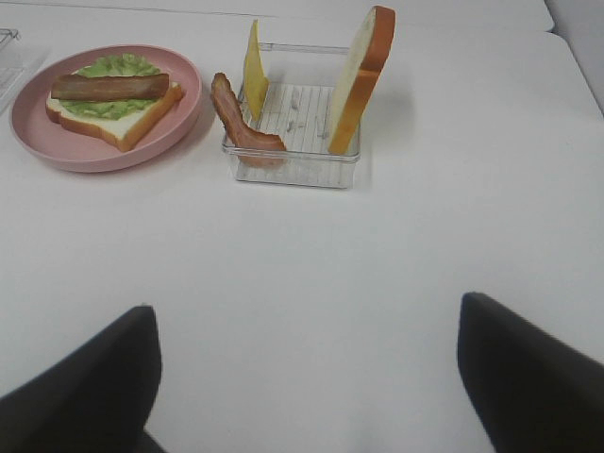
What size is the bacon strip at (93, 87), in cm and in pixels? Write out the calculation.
Physical size: about 12.8 cm
Opposite edges: (51, 88), (168, 86)
Size in the image = sqrt((168 - 51)^2 + (88 - 86)^2) = 117 px
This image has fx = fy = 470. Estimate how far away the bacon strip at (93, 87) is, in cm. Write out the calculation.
Depth = focal length * physical size / size in the image = 470 * 12.8 / 117 = 51.4 cm
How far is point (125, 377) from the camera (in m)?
0.10
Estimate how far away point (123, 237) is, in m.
0.44
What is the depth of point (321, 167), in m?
0.46
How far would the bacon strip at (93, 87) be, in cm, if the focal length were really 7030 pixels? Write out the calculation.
Depth = focal length * physical size / size in the image = 7030 * 12.8 / 117 = 769.1 cm
